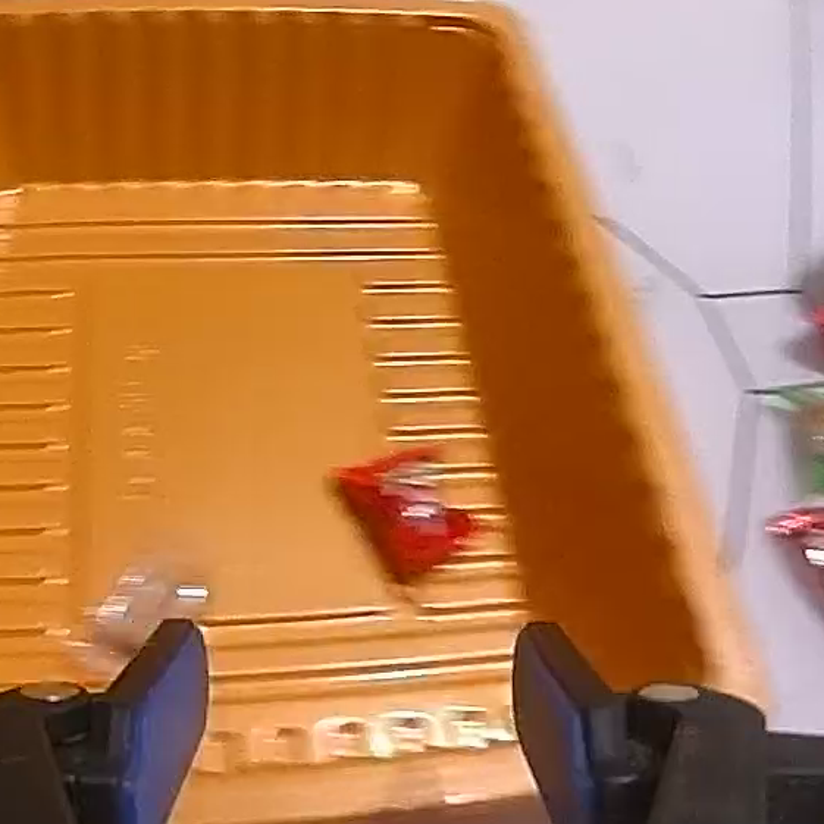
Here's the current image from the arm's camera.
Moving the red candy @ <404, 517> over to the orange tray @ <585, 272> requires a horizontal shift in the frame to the right.
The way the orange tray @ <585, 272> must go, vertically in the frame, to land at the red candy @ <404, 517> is down.
